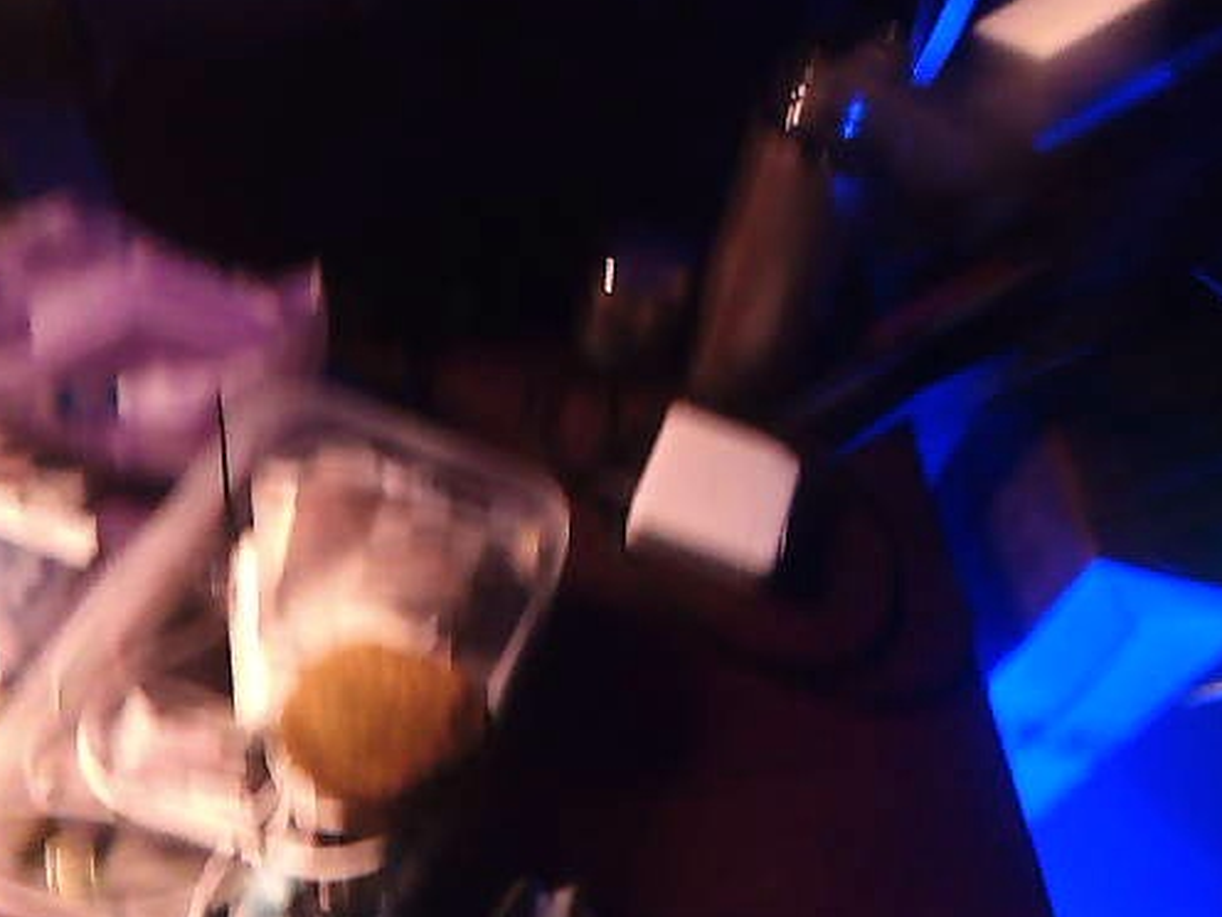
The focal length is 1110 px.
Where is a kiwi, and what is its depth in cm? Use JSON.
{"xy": [373, 716], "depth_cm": 36.6}
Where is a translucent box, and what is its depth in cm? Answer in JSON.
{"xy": [496, 509], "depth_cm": 45.3}
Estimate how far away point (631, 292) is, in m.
0.614
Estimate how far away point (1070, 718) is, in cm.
72.0
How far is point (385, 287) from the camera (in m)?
0.653
